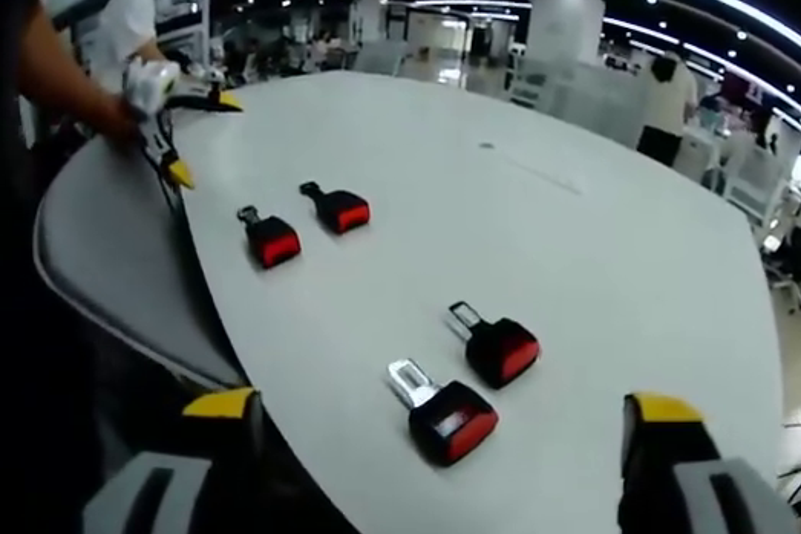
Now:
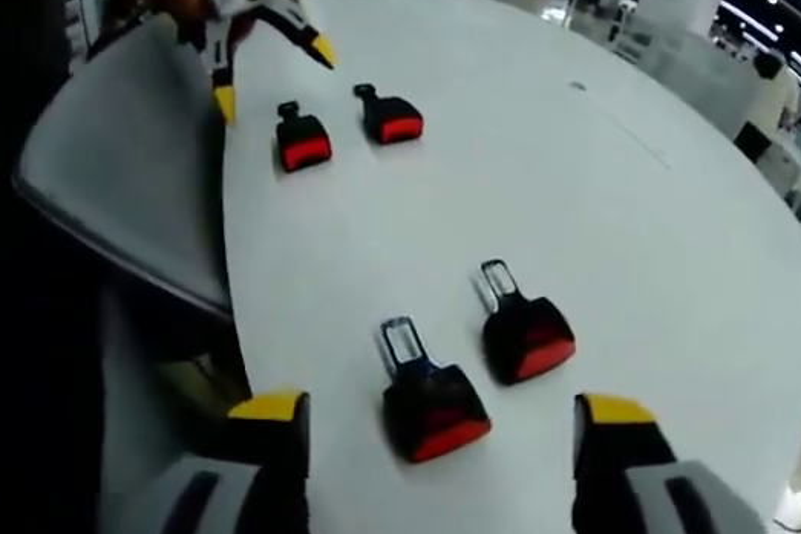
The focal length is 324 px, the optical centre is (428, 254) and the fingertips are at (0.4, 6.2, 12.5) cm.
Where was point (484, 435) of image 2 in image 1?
[494, 428]
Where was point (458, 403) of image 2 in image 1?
[467, 409]
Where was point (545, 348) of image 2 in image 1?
[517, 352]
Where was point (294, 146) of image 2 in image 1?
[267, 245]
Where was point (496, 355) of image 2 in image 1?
[481, 368]
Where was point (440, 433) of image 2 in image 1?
[460, 437]
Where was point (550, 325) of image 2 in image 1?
[515, 335]
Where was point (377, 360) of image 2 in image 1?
[390, 394]
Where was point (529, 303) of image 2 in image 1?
[493, 326]
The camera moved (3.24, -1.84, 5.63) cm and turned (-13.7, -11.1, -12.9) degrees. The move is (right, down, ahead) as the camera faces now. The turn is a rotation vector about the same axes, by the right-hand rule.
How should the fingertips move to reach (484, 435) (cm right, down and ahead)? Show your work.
In image 1: (494, 428)
Lens distortion: noticeable, but triangulation still works here
Corrected for the turn = (494, 428) rotated by (13.7, 11.1, 12.9) degrees = (521, 360)
Parallax in y = 360 - 435 = -75 px
Pixels from centre = 360 - 254 = 106 px
Depth = (focal length * move down - pixels from centre * move ahead) / parallax = (324 * (-1.84) - 106 * 5.63) / (-75) = (-596.16 - 596.78) / (-75) = -1192.94 / (-75) = 15.9 cm
Right of the camera ≈ 3.2 cm
Down from the camera ≈ 10.1 cm
From the fingertips = (right, down, depth) - fingertips = (3.2, 10.1, 15.9) - (0.4, 6.2, 12.5) = (2.8, 3.9, 3.4) cm
Between the fingers? no
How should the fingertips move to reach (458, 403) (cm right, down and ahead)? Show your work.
In image 1: (467, 409)
Lens distortion: small
Corrected for the turn = (467, 409) rotated by (13.7, 11.1, 12.9) degrees = (501, 337)
Parallax in y = 337 - 403 = -66 px
Pixels from centre = 337 - 254 = 83 px
Depth = (focal length * move down - pixels from centre * move ahead) / parallax = (324 * (-1.84) - 83 * 5.63) / (-66) = (-596.16 - 467.29) / (-66) = -1063.45 / (-66) = 16.1 cm
Right of the camera ≈ 1.6 cm
Down from the camera ≈ 8.0 cm
From the fingertips = (right, down, depth) - fingertips = (1.6, 8.0, 16.1) - (0.4, 6.2, 12.5) = (1.2, 1.8, 3.6) cm
Between the fingers? no
